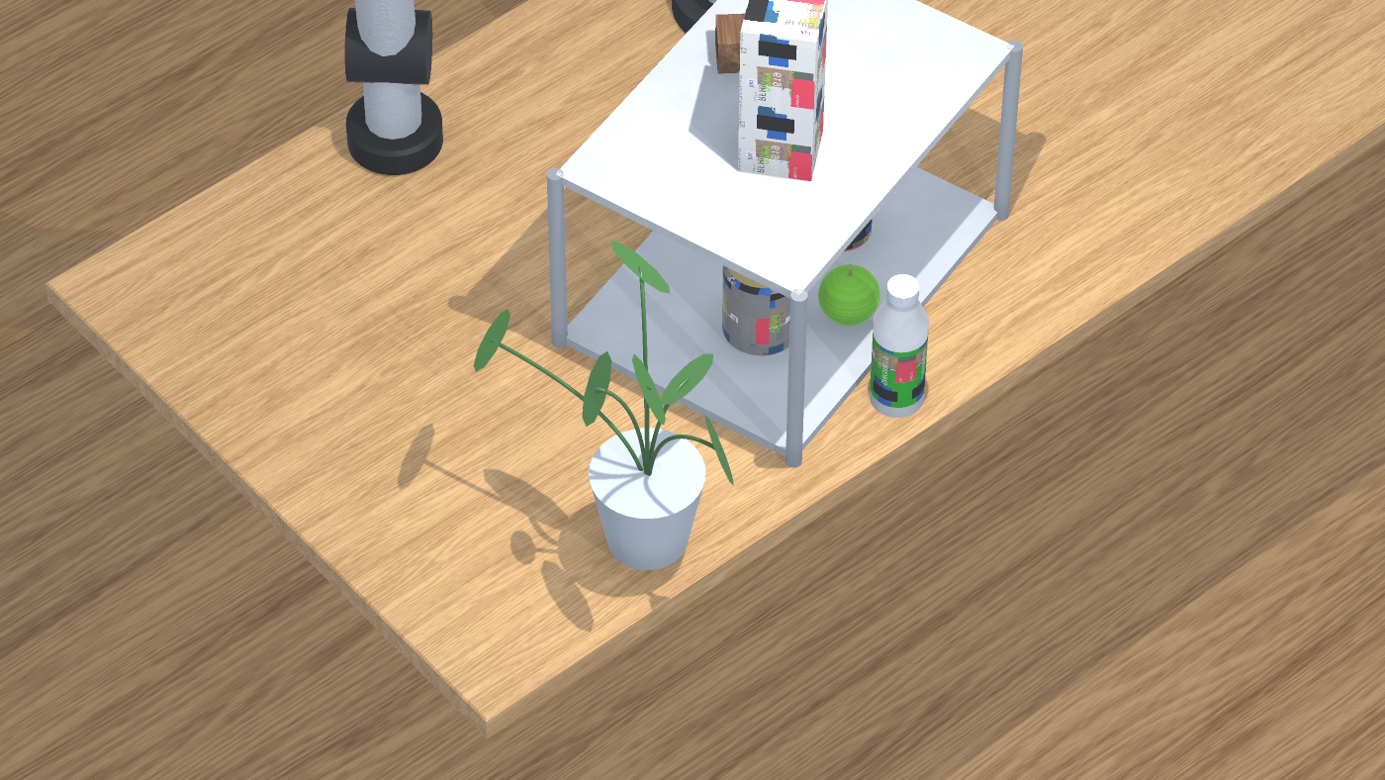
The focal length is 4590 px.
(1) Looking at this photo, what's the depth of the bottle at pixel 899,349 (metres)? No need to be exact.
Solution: 4.3
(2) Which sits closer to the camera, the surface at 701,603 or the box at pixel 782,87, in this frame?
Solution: box at pixel 782,87
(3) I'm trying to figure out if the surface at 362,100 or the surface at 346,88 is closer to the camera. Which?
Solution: surface at 362,100
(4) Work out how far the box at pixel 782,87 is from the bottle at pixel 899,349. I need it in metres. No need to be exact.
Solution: 0.3
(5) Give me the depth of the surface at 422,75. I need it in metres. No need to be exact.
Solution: 4.5
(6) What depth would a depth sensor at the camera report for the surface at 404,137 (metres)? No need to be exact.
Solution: 4.6
